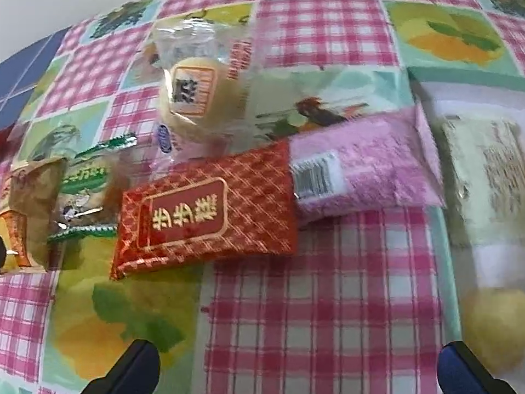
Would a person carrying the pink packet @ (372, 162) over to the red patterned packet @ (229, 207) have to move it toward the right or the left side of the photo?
left
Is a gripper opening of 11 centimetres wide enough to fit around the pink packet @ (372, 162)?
yes
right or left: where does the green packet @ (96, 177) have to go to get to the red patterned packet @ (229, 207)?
right
